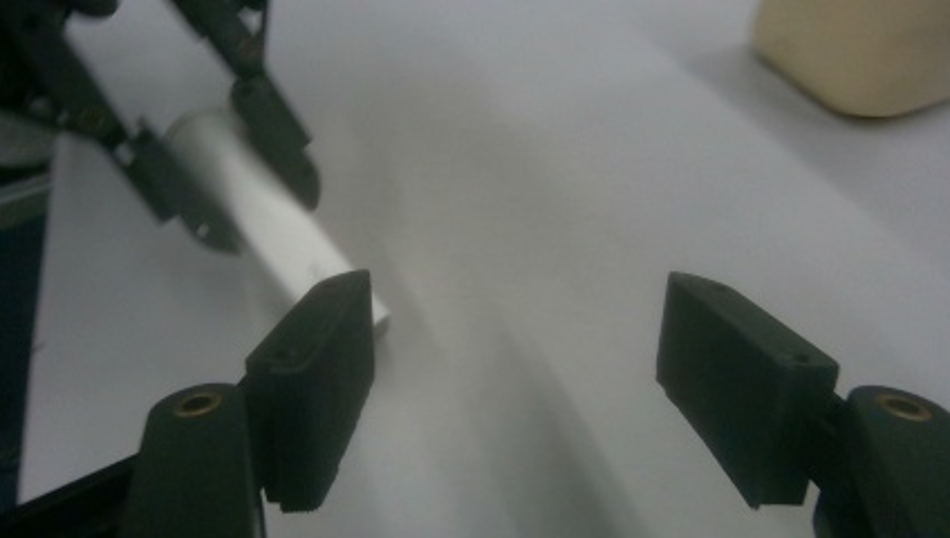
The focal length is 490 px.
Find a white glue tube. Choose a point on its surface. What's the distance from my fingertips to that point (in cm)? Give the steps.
Where the fingertips would meet: pixel (513, 297), depth ~ 11.2 cm
White glue tube: pixel (285, 240), depth ~ 14.0 cm
Ahead = object depth - fingertip depth = 14.0 - 11.2 = 2.8 cm
Right of the fingertips ~ -6.3 cm
Down from the fingertips ~ -1.5 cm
Distance = sqrt(ahead**2 + right**2 + down**2) = sqrt(2.8**2 + (-6.3)**2 + (-1.5)**2) = 7.1 cm
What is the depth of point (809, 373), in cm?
6.4
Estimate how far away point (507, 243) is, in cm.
18.1
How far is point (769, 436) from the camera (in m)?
0.068
